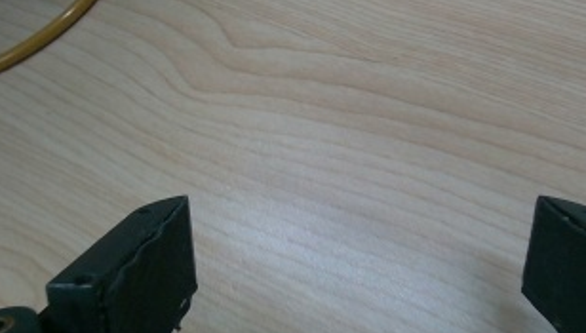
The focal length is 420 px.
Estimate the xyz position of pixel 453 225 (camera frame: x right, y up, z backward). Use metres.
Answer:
(0.049, -0.018, -0.122)

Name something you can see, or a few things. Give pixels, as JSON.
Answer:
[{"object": "gold ring", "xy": [25, 42]}]

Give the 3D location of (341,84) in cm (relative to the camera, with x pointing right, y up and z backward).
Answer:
(1.8, 3.1, -15.6)

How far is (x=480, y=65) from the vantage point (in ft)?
0.485

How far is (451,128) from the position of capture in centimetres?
13.8

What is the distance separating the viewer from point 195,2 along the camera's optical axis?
0.195 m

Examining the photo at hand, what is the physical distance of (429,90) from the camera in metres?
0.147

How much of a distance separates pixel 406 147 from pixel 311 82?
4.6cm

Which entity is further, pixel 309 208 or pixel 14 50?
pixel 14 50

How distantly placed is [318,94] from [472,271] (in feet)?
0.271

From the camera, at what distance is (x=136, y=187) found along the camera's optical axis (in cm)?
15.3

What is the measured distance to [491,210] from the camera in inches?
4.79

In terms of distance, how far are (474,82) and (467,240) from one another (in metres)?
0.060

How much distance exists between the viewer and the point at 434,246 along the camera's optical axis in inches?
4.74

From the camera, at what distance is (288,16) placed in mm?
179

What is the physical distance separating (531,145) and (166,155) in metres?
0.127

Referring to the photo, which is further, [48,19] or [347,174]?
[48,19]

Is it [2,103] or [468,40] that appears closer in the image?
[468,40]
